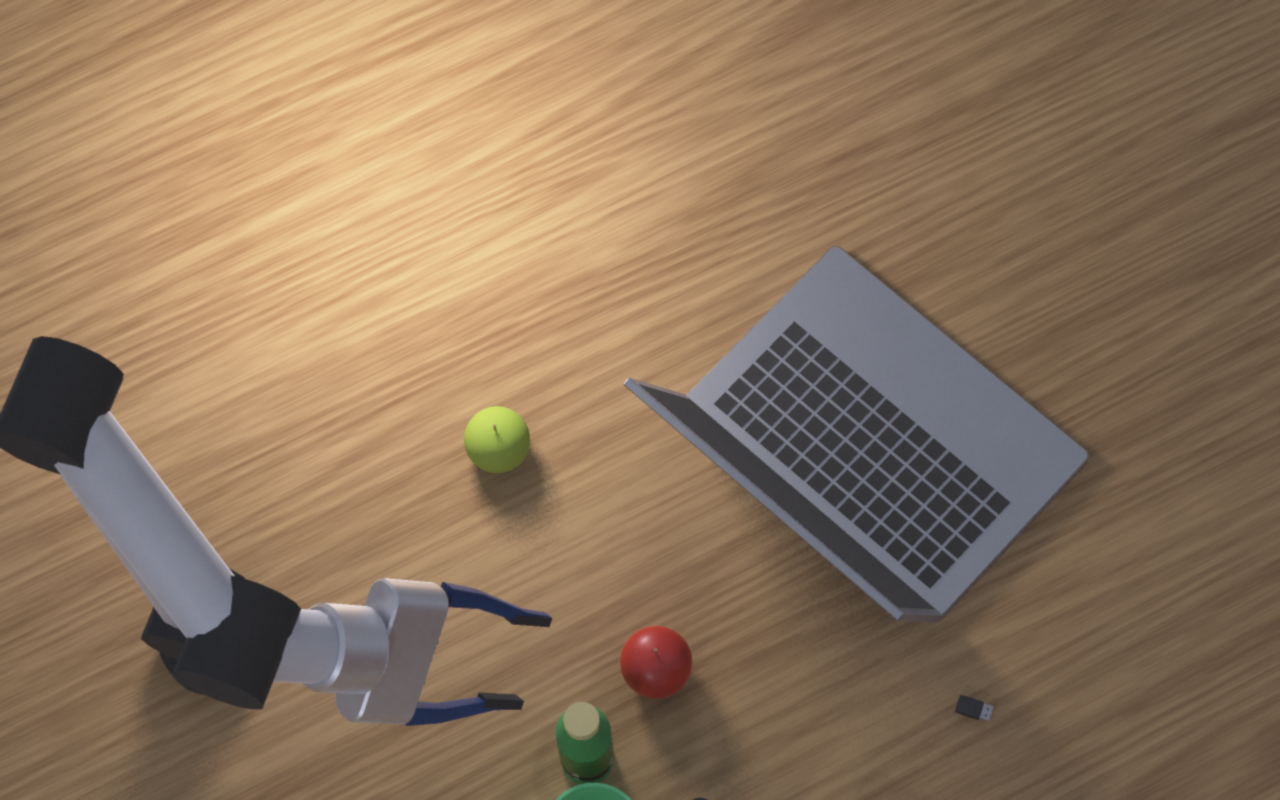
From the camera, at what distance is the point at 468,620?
8.934ft

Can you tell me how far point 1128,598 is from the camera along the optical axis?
2717 millimetres

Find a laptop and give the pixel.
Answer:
(875, 439)

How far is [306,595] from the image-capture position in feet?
8.972

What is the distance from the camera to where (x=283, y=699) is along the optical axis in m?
2.701

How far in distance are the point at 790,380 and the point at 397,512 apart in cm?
38.1

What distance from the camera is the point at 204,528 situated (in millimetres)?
2760

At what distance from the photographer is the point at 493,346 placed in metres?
2.817

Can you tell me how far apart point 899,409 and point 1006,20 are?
16.67 inches

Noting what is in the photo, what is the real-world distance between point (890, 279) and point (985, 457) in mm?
200

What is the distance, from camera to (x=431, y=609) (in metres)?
2.281

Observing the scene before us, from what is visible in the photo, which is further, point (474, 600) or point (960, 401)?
point (960, 401)

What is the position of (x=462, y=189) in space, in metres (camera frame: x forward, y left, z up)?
(2.875, 0.169, 0.200)

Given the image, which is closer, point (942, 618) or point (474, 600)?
point (474, 600)

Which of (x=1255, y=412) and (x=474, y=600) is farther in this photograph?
(x=1255, y=412)

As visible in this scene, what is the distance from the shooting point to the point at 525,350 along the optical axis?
9.236ft

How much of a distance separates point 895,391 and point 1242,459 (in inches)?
12.69

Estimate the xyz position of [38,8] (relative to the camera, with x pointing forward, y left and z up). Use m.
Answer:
(2.954, 0.588, 0.383)
